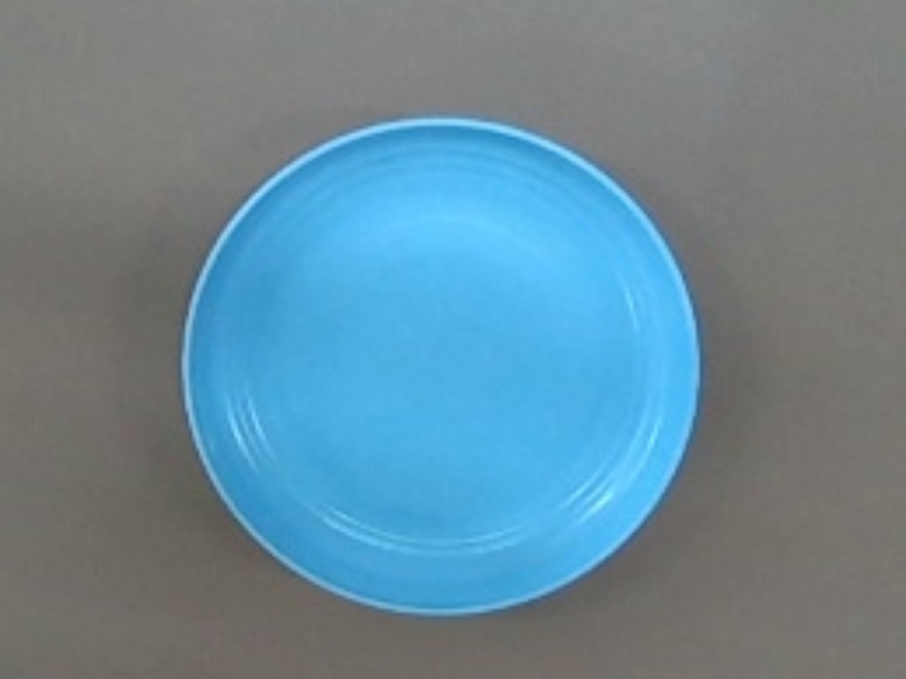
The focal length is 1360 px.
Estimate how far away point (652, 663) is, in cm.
57.9
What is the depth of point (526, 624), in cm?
57.6
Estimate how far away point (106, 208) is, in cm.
52.9
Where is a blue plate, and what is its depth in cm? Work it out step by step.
Position in the image: (439, 327)
Opposite edges: (187, 367), (697, 367)
Size in pixels = 697 − 187 = 510 px
Physical size ≈ 19.5 cm
Depth = focal length × physical size ÷ size in pixels = 1360 × 19.5 ÷ 510 = 52.0 cm
